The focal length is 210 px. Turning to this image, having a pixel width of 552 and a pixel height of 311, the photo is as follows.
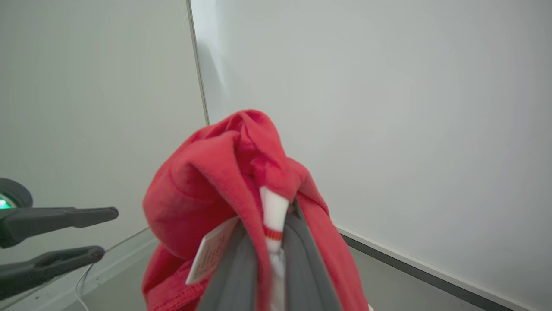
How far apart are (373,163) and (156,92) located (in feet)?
2.263

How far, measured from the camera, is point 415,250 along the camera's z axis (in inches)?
24.93

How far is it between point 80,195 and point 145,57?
0.424 metres

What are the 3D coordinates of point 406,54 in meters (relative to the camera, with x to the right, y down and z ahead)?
(0.303, -0.270, 0.471)

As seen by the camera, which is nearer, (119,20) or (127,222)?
(119,20)

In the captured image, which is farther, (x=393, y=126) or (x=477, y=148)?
(x=393, y=126)

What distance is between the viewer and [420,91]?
18.89 inches

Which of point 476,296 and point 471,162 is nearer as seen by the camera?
point 471,162

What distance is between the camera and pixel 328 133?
0.697m

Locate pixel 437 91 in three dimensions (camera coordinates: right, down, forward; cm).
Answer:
(36.4, -18.1, 45.8)

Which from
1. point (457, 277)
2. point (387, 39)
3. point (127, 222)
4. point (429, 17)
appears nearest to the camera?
point (429, 17)

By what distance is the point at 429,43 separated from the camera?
1.428 feet

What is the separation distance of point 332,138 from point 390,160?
0.190 meters

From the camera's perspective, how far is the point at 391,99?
0.530 m

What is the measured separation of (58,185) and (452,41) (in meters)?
0.963

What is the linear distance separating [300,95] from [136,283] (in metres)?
0.785

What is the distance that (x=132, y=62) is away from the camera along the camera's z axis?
1.864ft

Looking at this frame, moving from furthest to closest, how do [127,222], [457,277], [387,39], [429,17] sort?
[127,222]
[457,277]
[387,39]
[429,17]

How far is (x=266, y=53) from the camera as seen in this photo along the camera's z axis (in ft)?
2.443

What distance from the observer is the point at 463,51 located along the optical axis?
1.319ft

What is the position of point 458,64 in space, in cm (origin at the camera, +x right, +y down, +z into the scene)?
(38.0, -22.4, 41.6)

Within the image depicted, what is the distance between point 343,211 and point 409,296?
1.031 feet

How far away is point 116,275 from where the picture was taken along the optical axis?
653 mm
